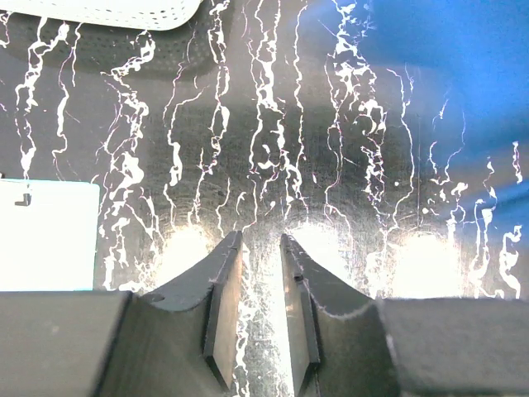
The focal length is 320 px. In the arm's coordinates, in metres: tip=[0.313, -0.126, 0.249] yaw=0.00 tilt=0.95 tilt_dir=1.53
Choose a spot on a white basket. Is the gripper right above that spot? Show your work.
White basket: at (136, 14)
Spot straight below the gripper: (253, 235)
Gap right in the picture ≈ -0.128 m
Gap up in the picture ≈ 0.233 m
Picture right, in the arm's axes = (cos(yaw), sin(yaw)) = (cos(0.00), sin(0.00)) = (1.000, 0.000)
Picture up, in the arm's axes = (-sin(yaw), cos(yaw)) = (0.000, 1.000)
Move = gap right × picture right + gap up × picture up = -0.128 × (1.000, 0.000) + 0.233 × (0.000, 1.000) = (-0.128, 0.233) m
Target = tip + move = (0.313, -0.126) + (-0.128, 0.233) = (0.185, 0.107) m
Distance to move = √((-0.128)² + 0.233²) = 0.266 m
Lined up (within 0.02 m)? 0.266 ≥ 0.02, so no
